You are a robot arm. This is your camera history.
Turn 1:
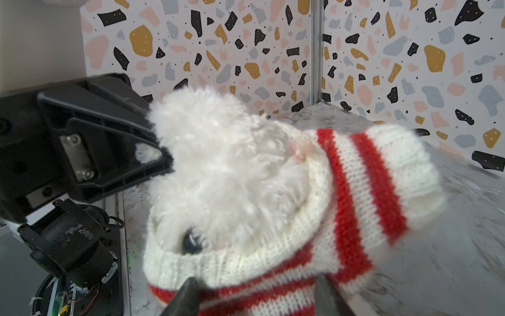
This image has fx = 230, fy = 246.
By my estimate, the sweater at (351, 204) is 0.078 meters from the camera.
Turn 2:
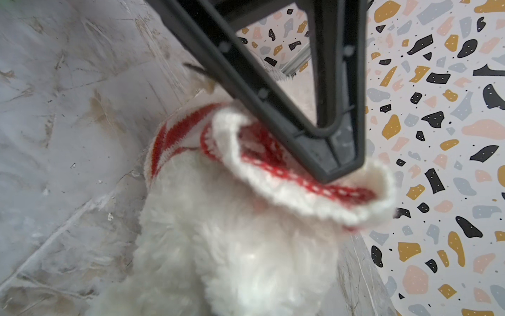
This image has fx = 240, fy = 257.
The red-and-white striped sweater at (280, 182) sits 0.074 meters from the camera.
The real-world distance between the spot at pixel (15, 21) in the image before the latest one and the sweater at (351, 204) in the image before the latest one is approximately 0.175 meters.
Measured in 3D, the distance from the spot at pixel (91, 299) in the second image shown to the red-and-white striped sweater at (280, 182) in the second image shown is 0.194 meters.
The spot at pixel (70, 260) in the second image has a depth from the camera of 0.183 meters.
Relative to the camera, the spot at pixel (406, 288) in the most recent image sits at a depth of 0.581 meters.
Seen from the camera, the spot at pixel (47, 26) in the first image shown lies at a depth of 0.128 meters.
